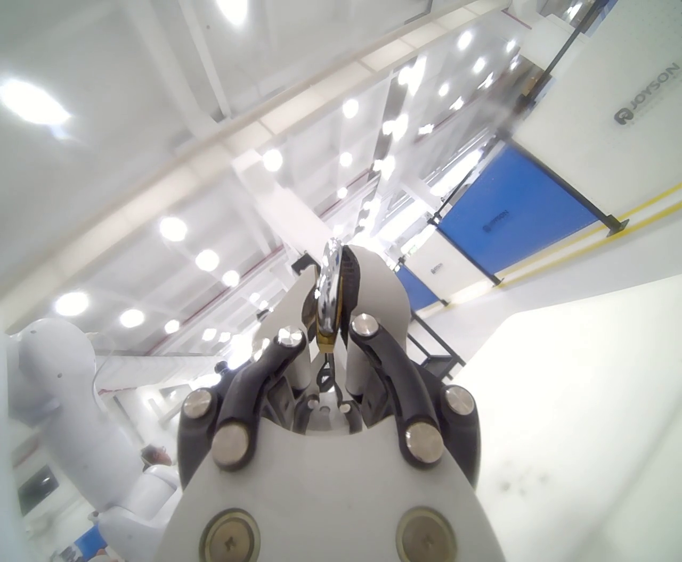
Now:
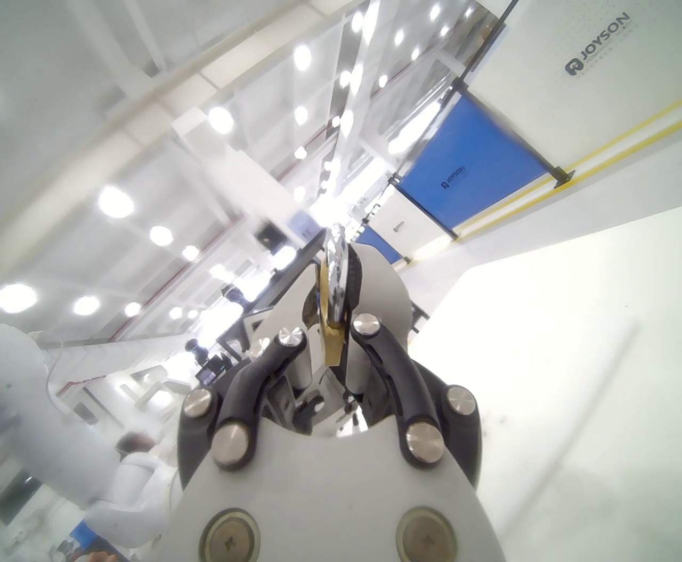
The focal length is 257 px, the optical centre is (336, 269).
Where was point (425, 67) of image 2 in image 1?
[468, 117]
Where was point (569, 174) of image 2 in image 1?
[622, 223]
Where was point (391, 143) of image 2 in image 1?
[431, 187]
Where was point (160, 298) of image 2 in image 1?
[197, 318]
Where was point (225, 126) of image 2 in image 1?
[275, 165]
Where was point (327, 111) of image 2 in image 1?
[371, 156]
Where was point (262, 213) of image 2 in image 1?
[301, 246]
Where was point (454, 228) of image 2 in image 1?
[496, 273]
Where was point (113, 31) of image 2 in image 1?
[189, 81]
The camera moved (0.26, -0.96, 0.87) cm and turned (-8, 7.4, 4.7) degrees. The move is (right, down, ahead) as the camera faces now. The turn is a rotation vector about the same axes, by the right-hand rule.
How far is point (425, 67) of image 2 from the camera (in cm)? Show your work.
Match in image 1: (468, 117)
Lens distortion: too large to triangulate
Depth by eye: about 488.3 cm
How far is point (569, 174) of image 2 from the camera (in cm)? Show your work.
Match in image 1: (622, 223)
Lens distortion: too large to triangulate
Depth by eye: about 181.3 cm
